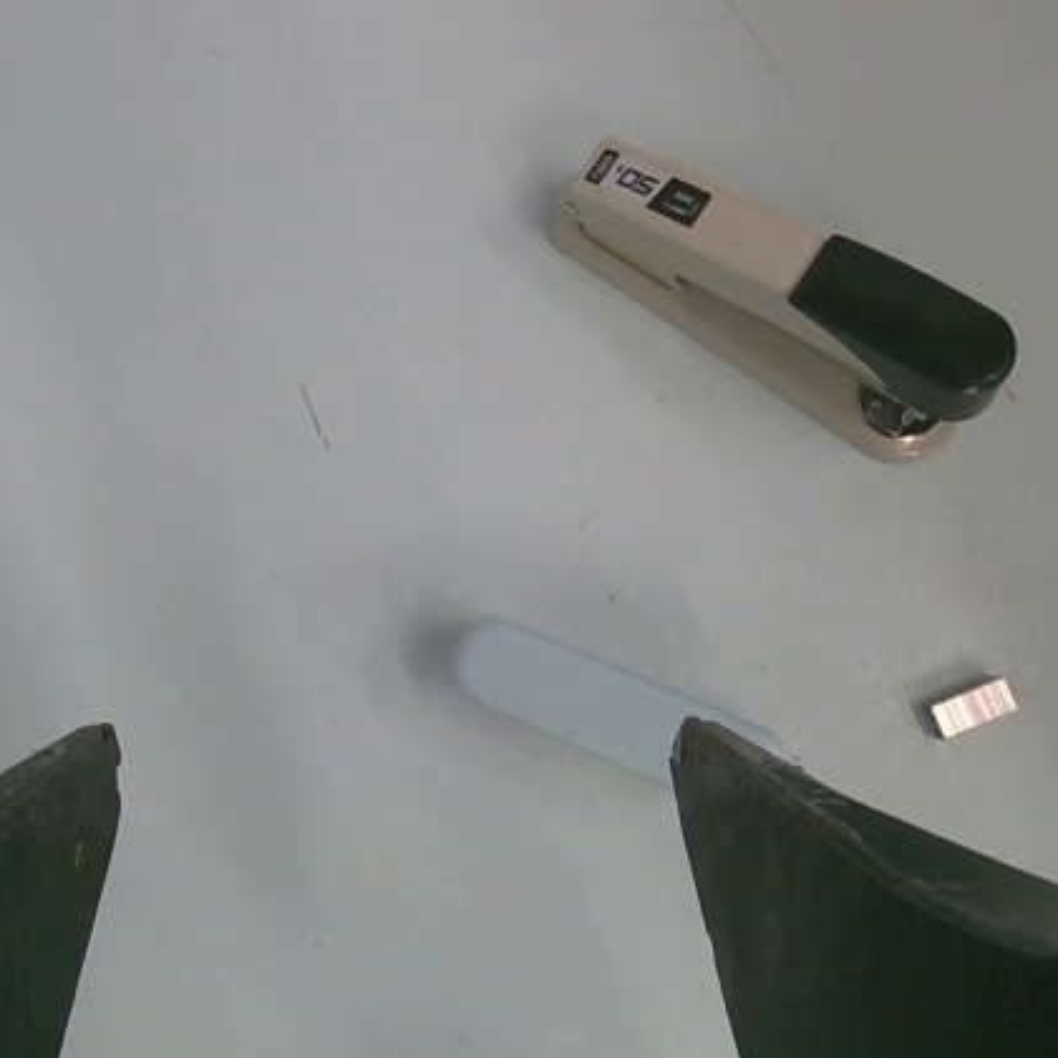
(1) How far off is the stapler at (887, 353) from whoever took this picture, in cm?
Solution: Roughly 28.1 centimetres.
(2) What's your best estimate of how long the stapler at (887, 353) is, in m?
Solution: About 0.143 metres.
